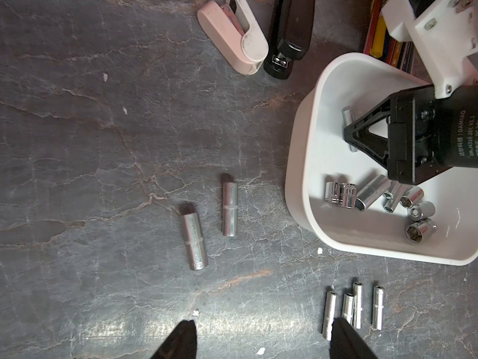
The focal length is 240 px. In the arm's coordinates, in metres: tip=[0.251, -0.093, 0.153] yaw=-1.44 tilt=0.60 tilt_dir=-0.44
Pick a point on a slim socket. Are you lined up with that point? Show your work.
Slim socket: pixel (190, 222)
Where the gripper would land if it went straight down: (210, 254)
Gap right in the image ≈ -0.019 m
Gap up in the image ≈ 0.031 m
Image right, in the arm's axes = (cos(yaw), sin(yaw)) = (cos(-1.44), sin(-1.44)) = (0.130, -0.991)
Image up, in the arm's axes = (-sin(yaw), cos(yaw)) = (0.991, 0.130)
Move = gap right × image right + gap up × image up = -0.019 × (0.130, -0.991) + 0.031 × (0.991, 0.130) = (0.028, 0.023) m
Target = tip + move = (0.251, -0.093) + (0.028, 0.023) = (0.279, -0.070) m
Distance to move = √(0.028² + 0.023²) = 0.036 m
Lined up (within 0.02 m)? 0.036 ≥ 0.02, so no
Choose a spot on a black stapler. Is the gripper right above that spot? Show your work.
Black stapler: pixel (289, 36)
Where the gripper would land if it went straight down: (210, 254)
Gap right in the image ≈ 0.063 m
Gap up in the image ≈ 0.186 m
Image right, in the arm's axes = (cos(yaw), sin(yaw)) = (cos(-1.44), sin(-1.44)) = (0.130, -0.991)
Image up, in the arm's axes = (-sin(yaw), cos(yaw)) = (0.991, 0.130)
Move = gap right × image right + gap up × image up = 0.063 × (0.130, -0.991) + 0.186 × (0.991, 0.130) = (0.193, -0.038) m
Target = tip + move = (0.251, -0.093) + (0.193, -0.038) = (0.444, -0.131) m
Distance to move = √(0.193² + (-0.038)²) = 0.197 m
Lined up (within 0.02 m)? 0.197 ≥ 0.02, so no
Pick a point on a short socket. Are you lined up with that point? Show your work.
Short socket: pixel (417, 231)
Where the gripper would land if it went straight down: (210, 254)
Gap right in the image ≈ 0.259 m
Gap up in the image ≈ 0.011 m
Image right, in the arm's axes = (cos(yaw), sin(yaw)) = (cos(-1.44), sin(-1.44)) = (0.130, -0.991)
Image up, in the arm's axes = (-sin(yaw), cos(yaw)) = (0.991, 0.130)
Move = gap right × image right + gap up × image up = 0.259 × (0.130, -0.991) + 0.011 × (0.991, 0.130) = (0.045, -0.255) m
Target = tip + move = (0.251, -0.093) + (0.045, -0.255) = (0.296, -0.348) m
Distance to move = √(0.045² + (-0.255)²) = 0.259 m
Lined up (within 0.02 m)? 0.259 ≥ 0.02, so no
